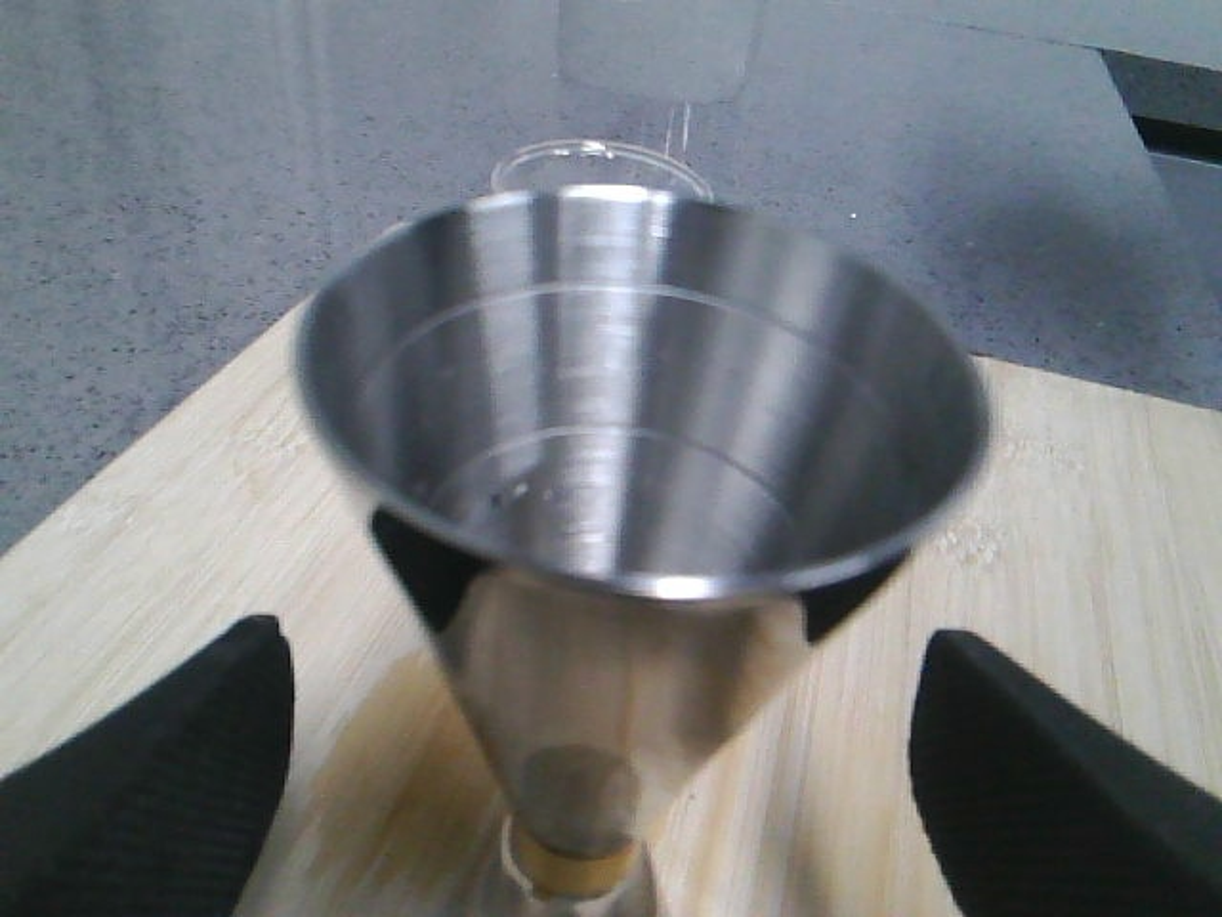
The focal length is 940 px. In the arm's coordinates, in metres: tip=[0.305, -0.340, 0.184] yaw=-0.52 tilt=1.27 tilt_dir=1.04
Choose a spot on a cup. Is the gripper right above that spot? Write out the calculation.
Cup: pixel (632, 421)
Where the gripper would land: (609, 688)
Error right in the image ≈ 0.000 m
Error up in the image ≈ 0.007 m
Image right, in the arm's axes = (cos(yaw), sin(yaw)) = (cos(-0.52), sin(-0.52)) = (0.868, -0.497)
Image up, in the arm's axes = (-sin(yaw), cos(yaw)) = (0.497, 0.868)
Move = error right · image right + error up · image up = 0.000 · (0.868, -0.497) + 0.007 · (0.497, 0.868) = (0.003, 0.006) m
New position = tip + move = (0.305, -0.340) + (0.003, 0.006) = (0.308, -0.334) m
Distance to move = √(0.003² + 0.006²) = 0.007 m
Lined up (within 0.02 m)? 0.007 < 0.02, so yes
